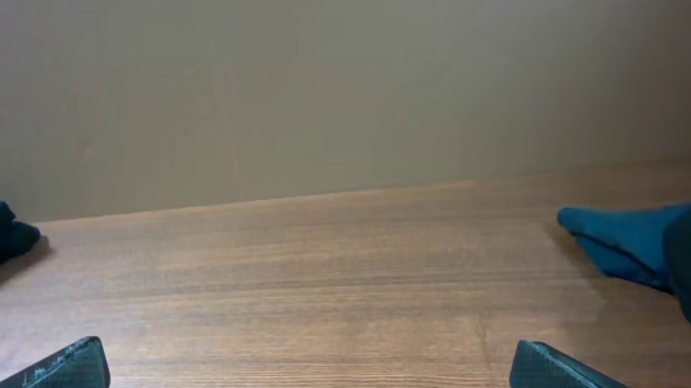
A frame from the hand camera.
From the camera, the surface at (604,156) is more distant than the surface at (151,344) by 218 millimetres.
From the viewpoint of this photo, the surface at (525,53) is 541 millimetres away.
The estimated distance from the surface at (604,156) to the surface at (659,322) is 321 millimetres.
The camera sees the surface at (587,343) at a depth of 325 millimetres.
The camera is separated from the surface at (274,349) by 357 millimetres.
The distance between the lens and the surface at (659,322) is 336 millimetres.
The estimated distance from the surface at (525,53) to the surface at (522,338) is 363 millimetres.
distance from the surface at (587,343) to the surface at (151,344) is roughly 370 millimetres
